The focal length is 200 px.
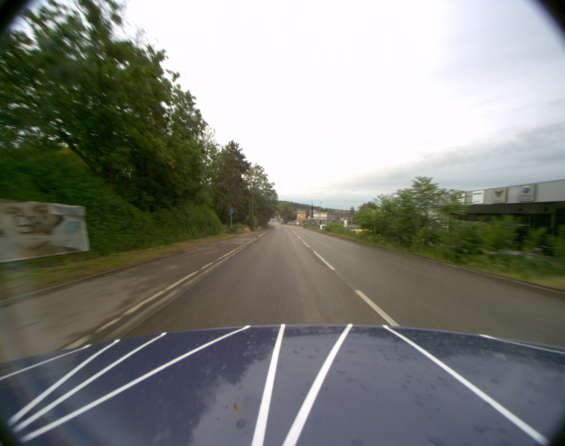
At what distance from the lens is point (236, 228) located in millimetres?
24340

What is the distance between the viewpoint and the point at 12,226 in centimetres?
476

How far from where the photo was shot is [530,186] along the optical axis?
14.4m

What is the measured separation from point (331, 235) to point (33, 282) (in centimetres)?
2104

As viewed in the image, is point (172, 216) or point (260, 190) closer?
point (172, 216)

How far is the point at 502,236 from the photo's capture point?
6397 mm

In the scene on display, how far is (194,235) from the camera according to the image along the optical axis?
14.6 metres

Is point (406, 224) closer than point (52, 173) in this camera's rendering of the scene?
No

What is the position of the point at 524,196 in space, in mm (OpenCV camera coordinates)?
(17994, -2177, 14838)

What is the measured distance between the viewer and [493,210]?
22.7m

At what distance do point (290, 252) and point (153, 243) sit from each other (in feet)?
22.9

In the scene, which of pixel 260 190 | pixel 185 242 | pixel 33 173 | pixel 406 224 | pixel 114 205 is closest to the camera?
pixel 33 173

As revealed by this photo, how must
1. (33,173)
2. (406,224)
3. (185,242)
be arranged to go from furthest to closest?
(185,242)
(406,224)
(33,173)

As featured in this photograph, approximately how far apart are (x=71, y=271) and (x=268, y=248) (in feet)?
28.7

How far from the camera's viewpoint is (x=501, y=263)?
17.1 feet

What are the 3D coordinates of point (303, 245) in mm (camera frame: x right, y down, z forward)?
(1395, 1405, 13617)

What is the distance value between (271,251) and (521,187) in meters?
19.6

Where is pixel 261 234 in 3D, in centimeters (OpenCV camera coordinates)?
(-273, 113, 2409)

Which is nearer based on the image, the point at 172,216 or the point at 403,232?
the point at 403,232

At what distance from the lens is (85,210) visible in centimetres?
645

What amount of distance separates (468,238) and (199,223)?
15.5 metres

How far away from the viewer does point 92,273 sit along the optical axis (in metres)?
5.52

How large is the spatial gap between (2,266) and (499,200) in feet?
90.6
